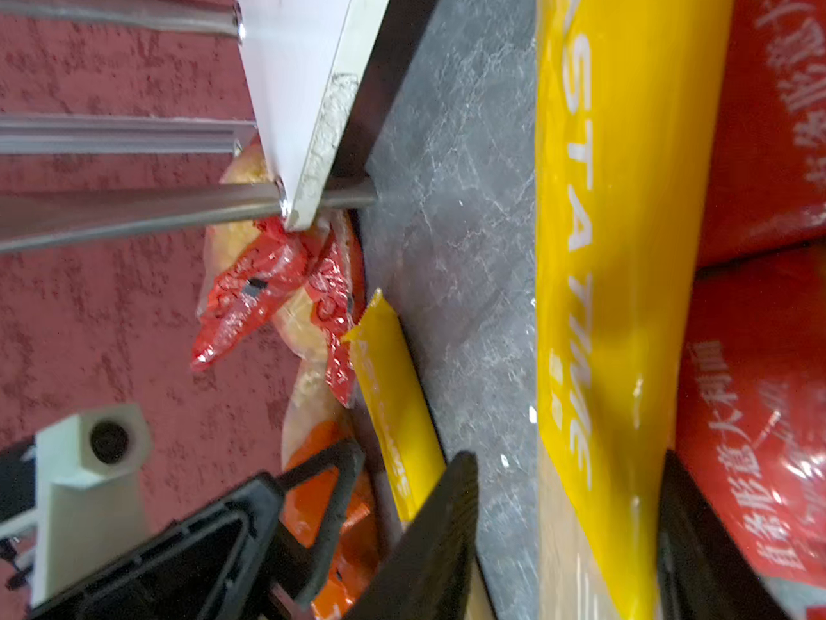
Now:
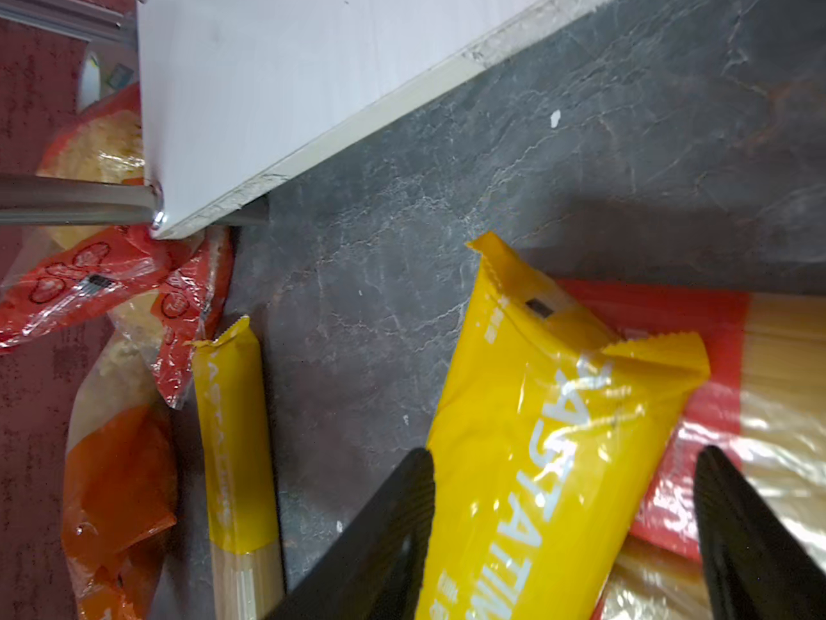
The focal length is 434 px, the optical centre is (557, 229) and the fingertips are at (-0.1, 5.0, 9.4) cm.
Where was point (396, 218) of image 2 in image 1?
[470, 102]
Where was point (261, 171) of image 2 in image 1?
[330, 73]
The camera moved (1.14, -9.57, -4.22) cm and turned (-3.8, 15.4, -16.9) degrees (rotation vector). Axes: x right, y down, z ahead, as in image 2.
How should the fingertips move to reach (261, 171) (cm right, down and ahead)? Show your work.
Same point in image 1: (330, 73)
Lens distortion: small
With the camera's turn undone = (330, 73) rotated by (3.8, -15.4, 16.9) degrees = (221, -88)
Shift in y = -88 − 171 = -259 px
Pixels from centre = -88 − 229 = -317 px
Depth = (focal length × move down − pixels from centre × move ahead) / shift = (434 × (-9.57) − (-317) × (-4.22)) / (-259) = (-4153.38 − 1337.74) / (-259) = -5491.12 / (-259) = 21.2 cm
Right of the camera ≈ -14.5 cm
Down from the camera ≈ -2.6 cm
From the fingertips = (right, down, depth) − fingertips = (-14.5, -2.6, 21.2) − (-0.1, 5.0, 9.4) = (-14.4, -7.6, 11.8) cm
Between the fingers? no
